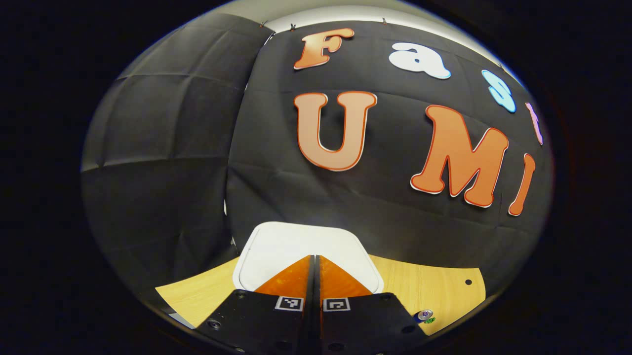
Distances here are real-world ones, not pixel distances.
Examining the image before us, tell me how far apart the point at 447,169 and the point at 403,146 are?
0.179m

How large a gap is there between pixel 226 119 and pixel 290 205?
0.586m

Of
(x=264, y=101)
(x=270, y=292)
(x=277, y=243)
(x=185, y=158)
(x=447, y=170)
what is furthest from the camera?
(x=264, y=101)

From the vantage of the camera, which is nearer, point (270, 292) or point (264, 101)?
point (270, 292)

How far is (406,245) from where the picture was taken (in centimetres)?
51.9

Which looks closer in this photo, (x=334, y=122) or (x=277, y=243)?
(x=277, y=243)

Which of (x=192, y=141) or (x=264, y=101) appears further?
(x=264, y=101)

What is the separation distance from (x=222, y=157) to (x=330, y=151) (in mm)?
532

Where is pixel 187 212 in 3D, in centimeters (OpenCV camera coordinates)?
(-59.9, 17.4, 54.6)

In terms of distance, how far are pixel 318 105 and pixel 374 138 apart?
26.2 cm

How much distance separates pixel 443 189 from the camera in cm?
40.3

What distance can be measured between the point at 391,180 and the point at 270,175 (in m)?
0.522

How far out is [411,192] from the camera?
471mm

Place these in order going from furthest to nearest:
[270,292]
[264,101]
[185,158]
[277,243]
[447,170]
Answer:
1. [264,101]
2. [185,158]
3. [447,170]
4. [277,243]
5. [270,292]

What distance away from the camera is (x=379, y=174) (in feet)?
1.697

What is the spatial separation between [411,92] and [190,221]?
1110 millimetres

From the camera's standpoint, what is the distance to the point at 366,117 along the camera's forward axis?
1.505 ft

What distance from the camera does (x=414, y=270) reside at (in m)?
0.484

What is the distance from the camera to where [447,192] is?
1.301 ft

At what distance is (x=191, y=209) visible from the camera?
0.565 m

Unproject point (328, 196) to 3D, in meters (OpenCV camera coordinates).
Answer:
(0.050, 0.079, 0.645)

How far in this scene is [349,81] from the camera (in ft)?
1.585

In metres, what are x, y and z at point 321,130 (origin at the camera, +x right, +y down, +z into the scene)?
(0.021, -0.216, 0.584)
